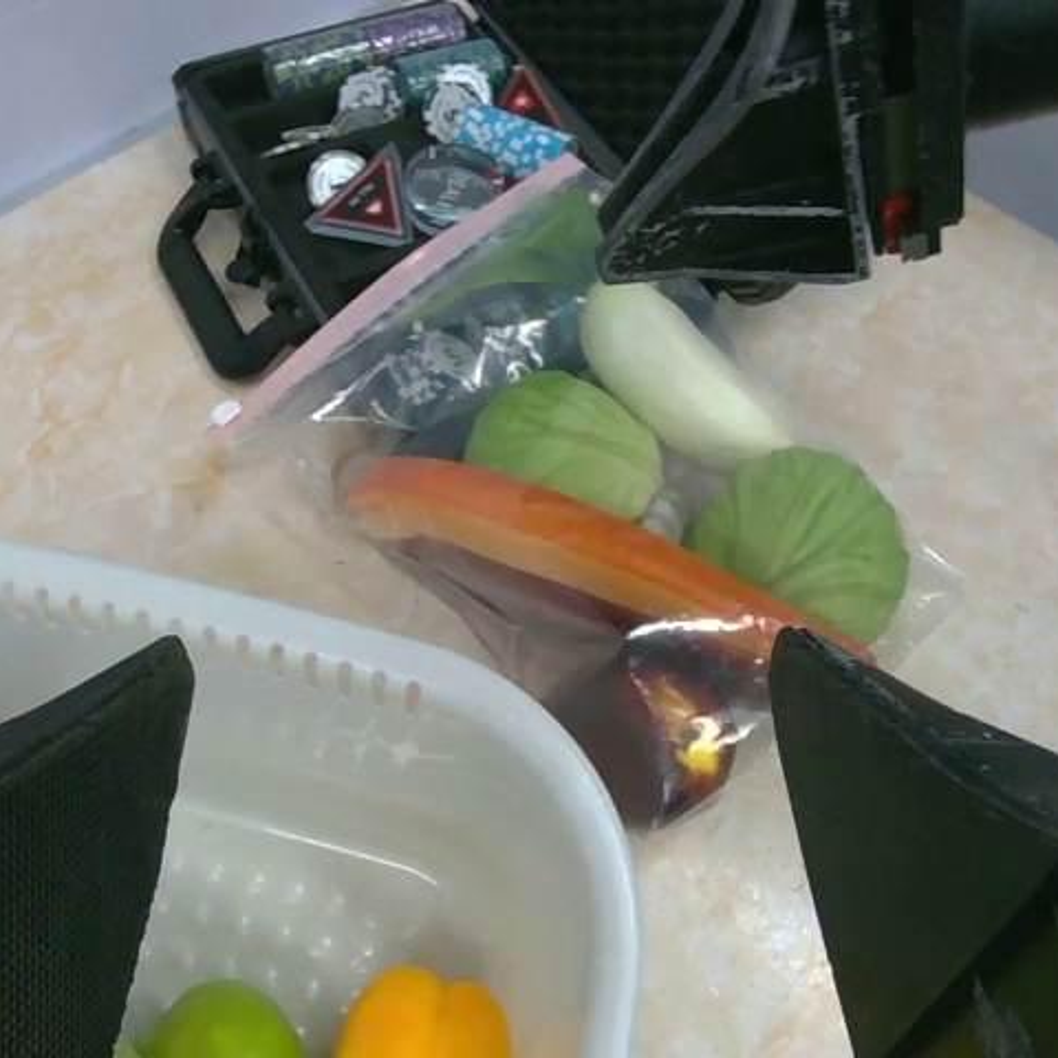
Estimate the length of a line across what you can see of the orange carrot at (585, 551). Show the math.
Physical size ≈ 21.8 cm
Endpoints: (357, 481), (814, 622)
Size in the image = √((814 − 357)² + (622 − 481)²) = 478 px
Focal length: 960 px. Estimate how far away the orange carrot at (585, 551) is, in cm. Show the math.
Depth = focal length × physical size ÷ size in the image = 960 × 21.8 ÷ 478 = 43.8 cm
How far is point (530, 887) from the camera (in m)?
0.343
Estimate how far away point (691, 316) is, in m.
0.517
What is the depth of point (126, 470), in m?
0.518
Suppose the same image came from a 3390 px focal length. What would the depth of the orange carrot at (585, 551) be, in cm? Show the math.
Depth = focal length × physical size ÷ size in the image = 3390 × 21.8 ÷ 478 = 154.6 cm
